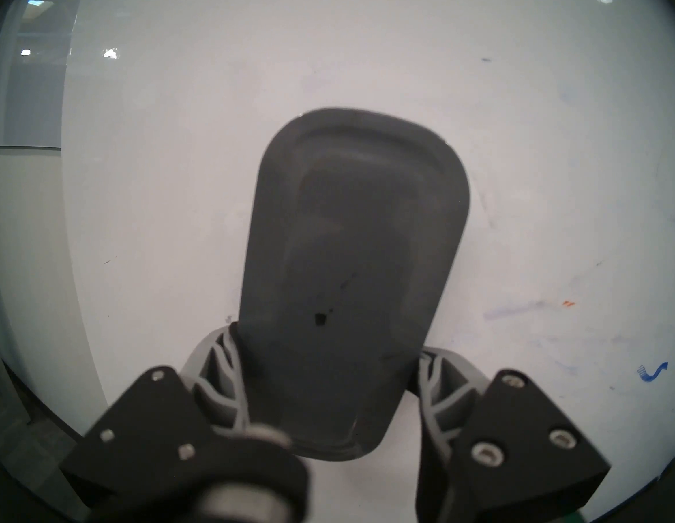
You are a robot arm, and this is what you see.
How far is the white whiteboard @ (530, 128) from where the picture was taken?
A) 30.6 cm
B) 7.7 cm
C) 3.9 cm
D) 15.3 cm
B) 7.7 cm
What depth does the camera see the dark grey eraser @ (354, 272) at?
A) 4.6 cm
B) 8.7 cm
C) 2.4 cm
B) 8.7 cm
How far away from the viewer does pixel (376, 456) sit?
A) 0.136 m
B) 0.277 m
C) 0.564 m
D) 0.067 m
A) 0.136 m
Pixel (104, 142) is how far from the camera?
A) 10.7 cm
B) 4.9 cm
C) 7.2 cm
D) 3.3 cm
A) 10.7 cm
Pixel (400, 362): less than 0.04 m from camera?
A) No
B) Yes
A) No
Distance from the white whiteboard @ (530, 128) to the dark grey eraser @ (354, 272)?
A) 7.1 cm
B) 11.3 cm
A) 7.1 cm
